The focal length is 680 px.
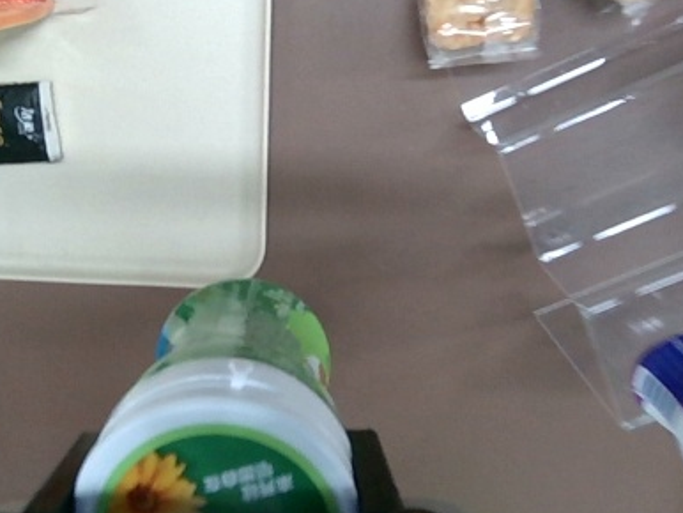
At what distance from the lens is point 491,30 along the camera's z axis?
0.404m

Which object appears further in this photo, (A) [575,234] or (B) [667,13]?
(A) [575,234]

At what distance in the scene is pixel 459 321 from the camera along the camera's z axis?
529mm

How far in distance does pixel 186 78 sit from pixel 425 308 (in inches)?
9.58

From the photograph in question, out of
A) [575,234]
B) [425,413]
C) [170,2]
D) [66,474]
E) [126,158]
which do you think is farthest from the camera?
[425,413]

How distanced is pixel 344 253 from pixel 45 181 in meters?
0.226

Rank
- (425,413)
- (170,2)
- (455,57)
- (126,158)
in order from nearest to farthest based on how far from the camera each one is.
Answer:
1. (455,57)
2. (170,2)
3. (126,158)
4. (425,413)

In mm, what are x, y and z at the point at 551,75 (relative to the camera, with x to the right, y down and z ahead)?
(141, -124, 472)

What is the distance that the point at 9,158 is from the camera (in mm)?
443

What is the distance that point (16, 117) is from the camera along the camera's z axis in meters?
0.433

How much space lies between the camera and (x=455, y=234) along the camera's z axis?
0.507m

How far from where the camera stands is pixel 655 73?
0.475 m

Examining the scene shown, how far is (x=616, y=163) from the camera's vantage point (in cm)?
49.5

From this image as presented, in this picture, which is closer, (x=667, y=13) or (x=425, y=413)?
(x=667, y=13)

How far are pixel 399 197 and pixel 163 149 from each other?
0.564ft

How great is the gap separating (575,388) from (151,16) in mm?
420

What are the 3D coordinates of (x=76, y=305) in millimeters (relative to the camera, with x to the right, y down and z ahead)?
(-204, 38, 511)

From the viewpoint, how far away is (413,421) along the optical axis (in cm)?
55.6

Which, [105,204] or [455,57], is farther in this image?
[105,204]

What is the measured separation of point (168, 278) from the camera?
0.504 meters

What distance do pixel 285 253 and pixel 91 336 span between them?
6.60 inches

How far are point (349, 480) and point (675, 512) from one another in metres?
0.562

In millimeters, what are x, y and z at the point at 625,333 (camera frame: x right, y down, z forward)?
(213, 57, 539)
